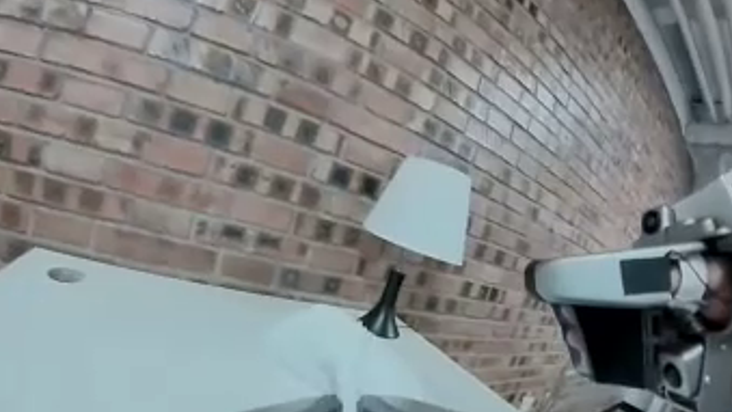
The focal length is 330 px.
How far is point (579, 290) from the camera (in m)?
0.153
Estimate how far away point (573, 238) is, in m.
1.134
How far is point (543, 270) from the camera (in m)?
0.166
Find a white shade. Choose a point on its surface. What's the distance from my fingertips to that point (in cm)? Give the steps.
Where the fingertips would meet: pixel (359, 383), depth ≈ 11.0 cm
White shade: pixel (422, 208), depth ≈ 57.5 cm
Ahead = object depth − fingertip depth = 57.5 − 11.0 = 46.5 cm
Right of the fingertips ≈ 14.4 cm
Down from the fingertips ≈ -9.8 cm
Total distance = √(ahead² + right² + down²) = √(46.5² + 14.4² + (-9.8)²) = 49.7 cm
